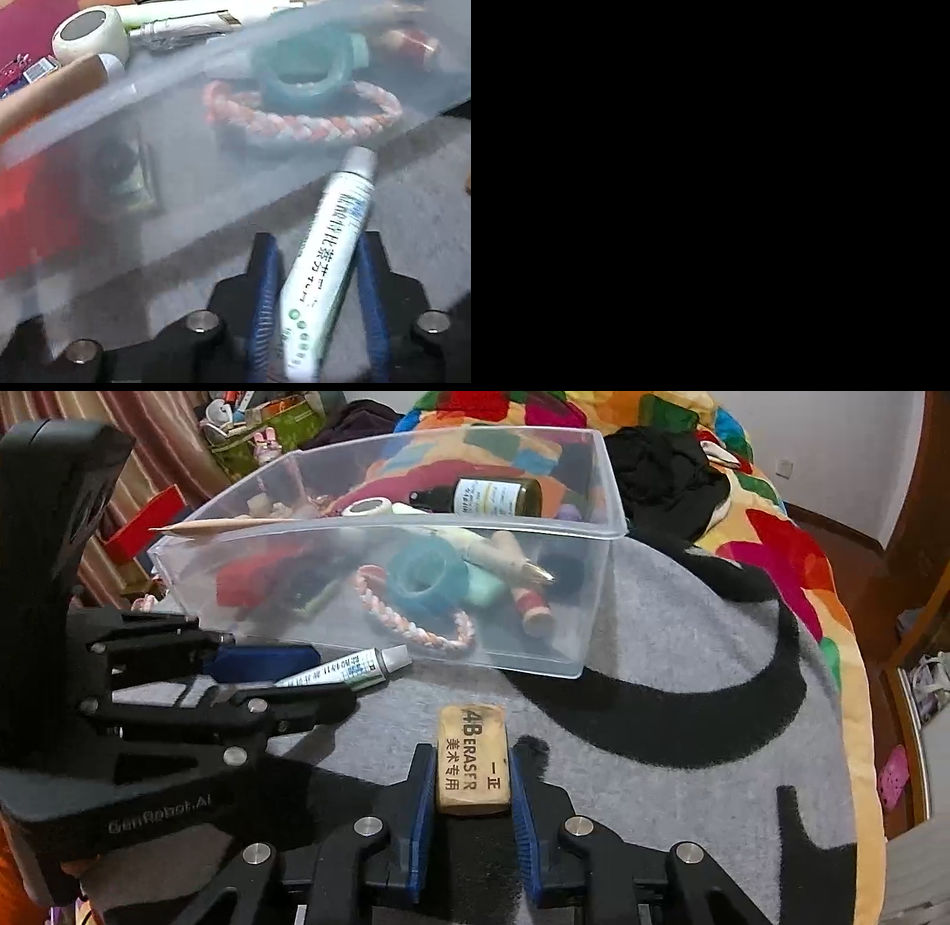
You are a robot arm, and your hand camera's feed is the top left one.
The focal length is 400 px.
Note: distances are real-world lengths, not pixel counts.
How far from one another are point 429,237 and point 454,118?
0.057 meters

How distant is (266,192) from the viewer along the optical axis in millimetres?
133

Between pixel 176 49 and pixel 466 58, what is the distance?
5.37 inches

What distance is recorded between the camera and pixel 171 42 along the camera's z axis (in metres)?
0.191

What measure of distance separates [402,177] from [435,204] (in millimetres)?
16

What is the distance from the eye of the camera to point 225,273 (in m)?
0.132

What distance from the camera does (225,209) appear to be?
0.425 ft

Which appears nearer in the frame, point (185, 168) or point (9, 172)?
point (9, 172)

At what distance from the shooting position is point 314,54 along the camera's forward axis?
8.9 cm

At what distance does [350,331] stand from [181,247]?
0.062 metres

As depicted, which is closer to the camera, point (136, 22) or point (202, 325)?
point (202, 325)

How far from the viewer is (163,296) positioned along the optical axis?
0.132m

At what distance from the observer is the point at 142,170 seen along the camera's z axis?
97mm

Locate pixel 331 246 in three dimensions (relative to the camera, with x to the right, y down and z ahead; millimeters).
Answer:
(29, 17, 118)

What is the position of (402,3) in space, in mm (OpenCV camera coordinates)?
(40, -46, 85)

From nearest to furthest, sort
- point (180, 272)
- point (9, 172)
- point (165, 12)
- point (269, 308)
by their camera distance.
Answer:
1. point (9, 172)
2. point (269, 308)
3. point (180, 272)
4. point (165, 12)

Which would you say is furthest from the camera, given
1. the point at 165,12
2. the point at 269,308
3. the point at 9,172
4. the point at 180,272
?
the point at 165,12

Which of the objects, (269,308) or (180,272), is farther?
(180,272)

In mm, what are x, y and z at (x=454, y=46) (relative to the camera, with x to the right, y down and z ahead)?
(71, -47, 111)

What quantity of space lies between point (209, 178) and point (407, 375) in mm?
71

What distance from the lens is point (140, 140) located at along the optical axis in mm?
88

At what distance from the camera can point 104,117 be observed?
7.8 cm

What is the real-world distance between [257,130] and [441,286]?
0.250 ft
